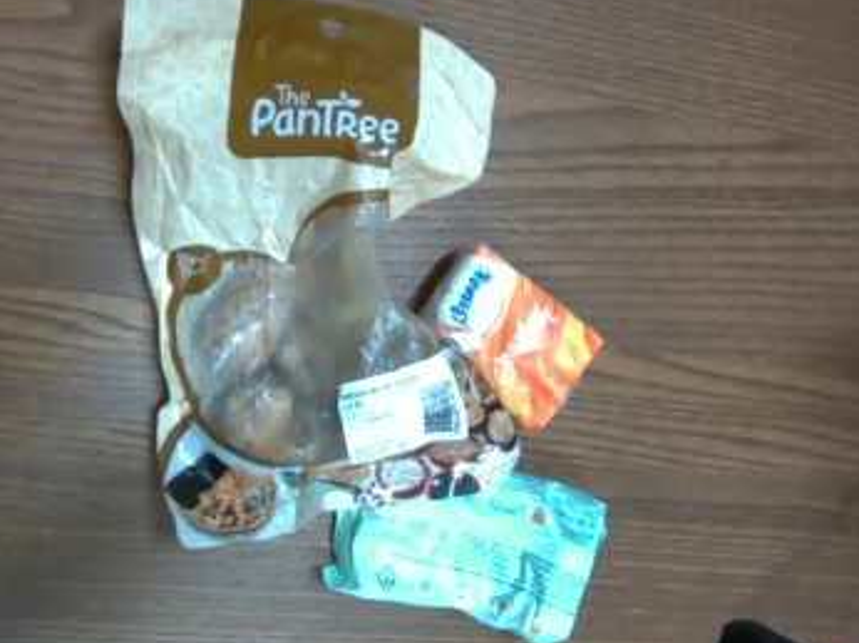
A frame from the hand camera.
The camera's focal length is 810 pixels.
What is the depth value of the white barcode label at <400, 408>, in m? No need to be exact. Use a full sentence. From the lens, the white barcode label at <400, 408> is about 0.31 m away.
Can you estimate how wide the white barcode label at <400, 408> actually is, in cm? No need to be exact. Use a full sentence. The white barcode label at <400, 408> has a width of 3 cm.
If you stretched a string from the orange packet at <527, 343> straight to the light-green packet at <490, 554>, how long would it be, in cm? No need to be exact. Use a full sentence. From the orange packet at <527, 343> to the light-green packet at <490, 554> it is 9 cm.
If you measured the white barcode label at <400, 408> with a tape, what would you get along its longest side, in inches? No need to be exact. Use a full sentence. From one end to the other, the white barcode label at <400, 408> is roughly 2 in.
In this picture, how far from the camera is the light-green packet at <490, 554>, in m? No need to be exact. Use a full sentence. Looking through the camera, the light-green packet at <490, 554> is about 0.34 m away.
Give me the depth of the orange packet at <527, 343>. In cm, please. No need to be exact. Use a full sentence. The orange packet at <527, 343> is at a depth of 35 cm.
